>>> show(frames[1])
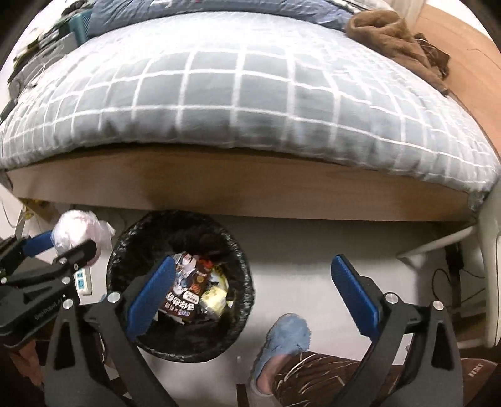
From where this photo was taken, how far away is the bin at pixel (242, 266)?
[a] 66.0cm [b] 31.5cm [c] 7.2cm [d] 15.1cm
b
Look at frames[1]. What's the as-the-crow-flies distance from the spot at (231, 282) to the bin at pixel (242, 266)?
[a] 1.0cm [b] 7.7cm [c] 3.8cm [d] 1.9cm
b
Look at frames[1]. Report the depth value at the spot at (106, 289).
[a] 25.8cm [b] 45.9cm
b
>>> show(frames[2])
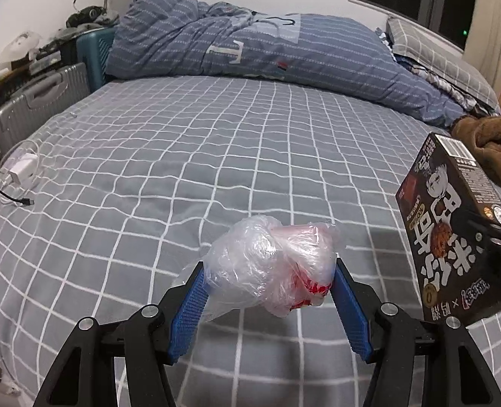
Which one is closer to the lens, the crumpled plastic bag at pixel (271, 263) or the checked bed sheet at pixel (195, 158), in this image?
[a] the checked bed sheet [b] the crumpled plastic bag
b
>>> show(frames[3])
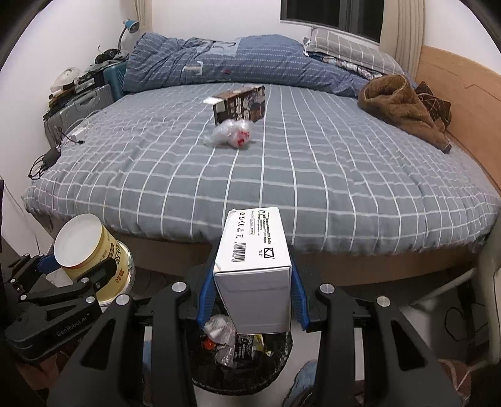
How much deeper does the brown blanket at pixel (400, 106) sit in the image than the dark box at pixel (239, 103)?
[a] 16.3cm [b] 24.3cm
a
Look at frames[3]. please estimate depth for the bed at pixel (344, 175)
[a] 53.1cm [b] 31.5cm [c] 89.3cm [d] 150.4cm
b
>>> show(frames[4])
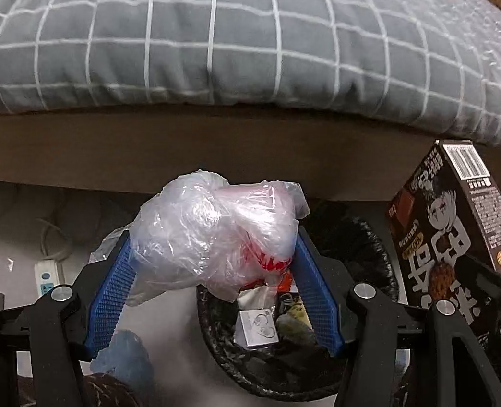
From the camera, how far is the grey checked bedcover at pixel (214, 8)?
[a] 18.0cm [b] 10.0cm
a
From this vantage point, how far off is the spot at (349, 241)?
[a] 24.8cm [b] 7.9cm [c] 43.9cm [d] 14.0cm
c
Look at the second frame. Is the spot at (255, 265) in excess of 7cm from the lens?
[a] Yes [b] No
a
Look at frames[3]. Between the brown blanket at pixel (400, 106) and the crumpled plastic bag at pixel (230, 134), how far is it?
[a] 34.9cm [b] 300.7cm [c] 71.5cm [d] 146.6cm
c
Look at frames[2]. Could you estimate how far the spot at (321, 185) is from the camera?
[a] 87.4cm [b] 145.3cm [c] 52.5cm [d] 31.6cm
d
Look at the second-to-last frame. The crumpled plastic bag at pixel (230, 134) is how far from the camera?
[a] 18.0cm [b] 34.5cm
b
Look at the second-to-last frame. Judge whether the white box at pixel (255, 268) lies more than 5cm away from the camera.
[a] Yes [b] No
a
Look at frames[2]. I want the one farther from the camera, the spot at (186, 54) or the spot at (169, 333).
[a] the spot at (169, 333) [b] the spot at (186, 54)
b
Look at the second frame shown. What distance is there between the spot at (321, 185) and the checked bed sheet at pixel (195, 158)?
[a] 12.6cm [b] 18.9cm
b
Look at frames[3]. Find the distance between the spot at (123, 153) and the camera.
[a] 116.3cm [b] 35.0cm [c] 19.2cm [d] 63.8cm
b
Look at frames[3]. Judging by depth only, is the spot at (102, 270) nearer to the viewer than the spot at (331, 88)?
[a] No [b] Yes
b
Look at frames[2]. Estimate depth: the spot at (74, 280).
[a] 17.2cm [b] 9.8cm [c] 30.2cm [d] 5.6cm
a
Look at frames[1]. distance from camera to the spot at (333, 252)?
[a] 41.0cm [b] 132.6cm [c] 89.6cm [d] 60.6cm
d
